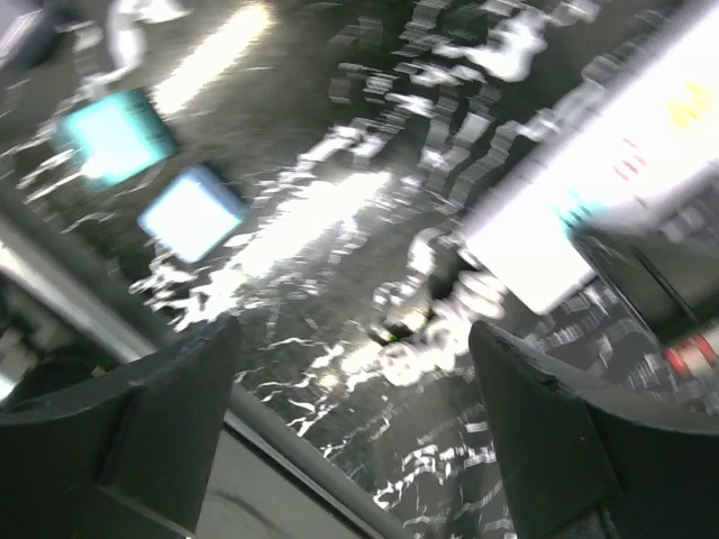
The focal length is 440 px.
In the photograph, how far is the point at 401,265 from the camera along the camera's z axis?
1.031ft

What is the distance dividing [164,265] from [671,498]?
0.301 m

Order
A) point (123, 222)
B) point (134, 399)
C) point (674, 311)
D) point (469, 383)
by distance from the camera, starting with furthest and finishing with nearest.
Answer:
1. point (469, 383)
2. point (123, 222)
3. point (674, 311)
4. point (134, 399)

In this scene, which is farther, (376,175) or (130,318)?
(130,318)

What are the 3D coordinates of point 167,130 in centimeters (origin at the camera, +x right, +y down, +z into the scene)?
(-11.6, -8.6, 26.2)

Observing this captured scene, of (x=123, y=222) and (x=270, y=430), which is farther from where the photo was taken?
(x=270, y=430)

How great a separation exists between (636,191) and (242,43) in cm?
25.4

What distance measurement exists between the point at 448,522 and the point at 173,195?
16.12 inches

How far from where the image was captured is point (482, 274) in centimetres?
29.8

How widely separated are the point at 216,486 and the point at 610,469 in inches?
15.81

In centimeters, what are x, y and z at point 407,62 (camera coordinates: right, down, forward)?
(2.7, -12.5, 25.7)

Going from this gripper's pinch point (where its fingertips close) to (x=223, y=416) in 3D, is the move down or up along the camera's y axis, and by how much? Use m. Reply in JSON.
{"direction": "down", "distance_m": 0.025}

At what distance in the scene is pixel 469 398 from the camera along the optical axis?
37.5 centimetres

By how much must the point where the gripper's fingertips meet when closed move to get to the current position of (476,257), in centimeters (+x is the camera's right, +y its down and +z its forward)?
(7.7, -3.0, 13.7)

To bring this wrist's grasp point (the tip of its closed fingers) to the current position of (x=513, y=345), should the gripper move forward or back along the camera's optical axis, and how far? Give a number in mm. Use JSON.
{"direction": "back", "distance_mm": 34}

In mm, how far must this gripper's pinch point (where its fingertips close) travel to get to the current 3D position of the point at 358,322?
184

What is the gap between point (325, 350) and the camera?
342 millimetres

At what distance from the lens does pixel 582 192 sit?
269 mm

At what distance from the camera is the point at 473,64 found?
0.854 ft

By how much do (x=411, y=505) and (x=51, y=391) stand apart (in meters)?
0.330

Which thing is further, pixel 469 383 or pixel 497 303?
pixel 469 383

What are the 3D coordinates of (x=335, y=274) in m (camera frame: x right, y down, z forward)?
(-0.018, 0.001, 0.313)

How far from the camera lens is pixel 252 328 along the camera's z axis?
1.075ft

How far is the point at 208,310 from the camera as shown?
318 mm

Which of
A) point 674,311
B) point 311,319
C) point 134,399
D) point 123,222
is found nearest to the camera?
point 134,399

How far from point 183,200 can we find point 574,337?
311 millimetres

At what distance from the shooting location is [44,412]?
66 mm
